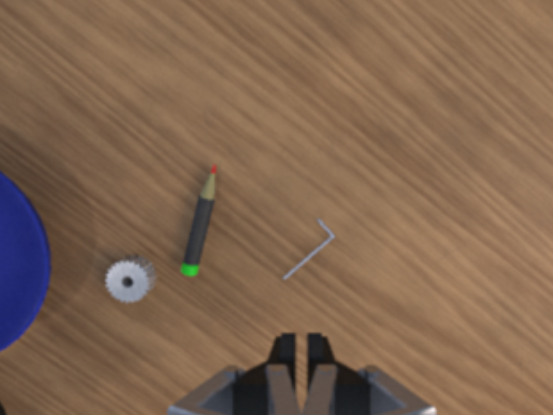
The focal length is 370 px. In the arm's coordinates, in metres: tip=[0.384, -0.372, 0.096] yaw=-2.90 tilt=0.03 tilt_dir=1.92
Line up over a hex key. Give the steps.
Hex key: at (312, 251)
Spot straight below the gripper: (300, 241)
Error right in the image ≈ 0.010 m
Error up in the image ≈ -0.009 m
Image right, in the arm's axes = (cos(yaw), sin(yaw)) = (cos(-2.90), sin(-2.90)) = (-0.971, -0.239)
Image up, in the arm's axes = (-sin(yaw), cos(yaw)) = (0.239, -0.971)
Move = error right × image right + error up × image up = 0.010 × (-0.971, -0.239) + (-0.009) × (0.239, -0.971) = (-0.012, 0.006) m
Goal = tip + move = (0.384, -0.372) + (-0.012, 0.006) = (0.372, -0.366) m
Length of the move = √((-0.012)² + 0.006²) = 0.013 m
Already lined up (within 0.02 m)? 0.013 < 0.02, so yes
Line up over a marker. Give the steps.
Marker: at (199, 226)
Spot straight below the gripper: (300, 241)
Error right in the image ≈ -0.082 m
Error up in the image ≈ 0.016 m
Image right, in the arm's axes = (cos(yaw), sin(yaw)) = (cos(-2.90), sin(-2.90)) = (-0.971, -0.239)
Image up, in the arm's axes = (-sin(yaw), cos(yaw)) = (0.239, -0.971)
Move = error right × image right + error up × image up = -0.082 × (-0.971, -0.239) + 0.016 × (0.239, -0.971) = (0.083, 0.004) m
Goal = tip + move = (0.384, -0.372) + (0.083, 0.004) = (0.467, -0.368) m
Length of the move = √(0.083² + 0.004²) = 0.083 m
Already lined up (within 0.02 m)? 0.083 ≥ 0.02, so no
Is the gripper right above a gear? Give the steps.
Gear: at (126, 283)
Spot straight below the gripper: (300, 241)
Error right in the image ≈ -0.145 m
Error up in the image ≈ -0.032 m
Image right, in the arm's axes = (cos(yaw), sin(yaw)) = (cos(-2.90), sin(-2.90)) = (-0.971, -0.239)
Image up, in the arm's axes = (-sin(yaw), cos(yaw)) = (0.239, -0.971)
Move = error right × image right + error up × image up = -0.145 × (-0.971, -0.239) + (-0.032) × (0.239, -0.971) = (0.133, 0.066) m
Goal = tip + move = (0.384, -0.372) + (0.133, 0.066) = (0.517, -0.306) m
Length of the move = √(0.133² + 0.066²) = 0.148 m
Lined up (within 0.02 m)? 0.148 ≥ 0.02, so no
